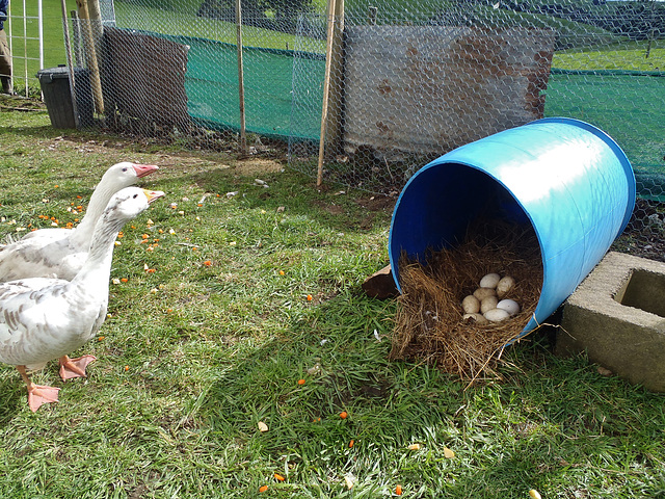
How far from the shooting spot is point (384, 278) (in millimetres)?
3582

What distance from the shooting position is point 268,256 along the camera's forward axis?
14.1ft

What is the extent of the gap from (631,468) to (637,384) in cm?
62

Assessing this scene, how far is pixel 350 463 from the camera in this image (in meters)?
2.38

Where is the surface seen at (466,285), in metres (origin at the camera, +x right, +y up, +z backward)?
(0.99, -0.26, -3.52)

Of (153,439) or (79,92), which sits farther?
(79,92)

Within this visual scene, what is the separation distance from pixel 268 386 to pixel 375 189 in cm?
364

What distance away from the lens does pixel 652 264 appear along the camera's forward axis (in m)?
3.36

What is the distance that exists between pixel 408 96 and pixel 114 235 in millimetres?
4428

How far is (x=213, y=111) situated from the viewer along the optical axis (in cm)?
829

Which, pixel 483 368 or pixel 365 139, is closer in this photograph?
pixel 483 368

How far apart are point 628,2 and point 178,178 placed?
18.7 feet

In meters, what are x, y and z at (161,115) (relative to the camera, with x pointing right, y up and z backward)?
(-3.07, 2.40, -8.55)

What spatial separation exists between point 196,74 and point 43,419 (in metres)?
6.99

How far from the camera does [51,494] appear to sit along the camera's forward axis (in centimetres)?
221

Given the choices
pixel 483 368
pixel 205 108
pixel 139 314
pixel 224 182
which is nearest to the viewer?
pixel 483 368

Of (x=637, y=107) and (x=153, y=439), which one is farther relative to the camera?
(x=637, y=107)

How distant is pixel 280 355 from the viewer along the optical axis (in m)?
3.09

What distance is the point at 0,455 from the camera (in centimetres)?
240

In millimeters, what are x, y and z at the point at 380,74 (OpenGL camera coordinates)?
(627, 2274, -6191)

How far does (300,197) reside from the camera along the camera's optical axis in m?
5.69

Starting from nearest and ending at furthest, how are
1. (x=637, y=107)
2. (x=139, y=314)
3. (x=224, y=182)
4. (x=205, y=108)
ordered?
(x=139, y=314), (x=637, y=107), (x=224, y=182), (x=205, y=108)

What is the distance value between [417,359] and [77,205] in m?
4.34
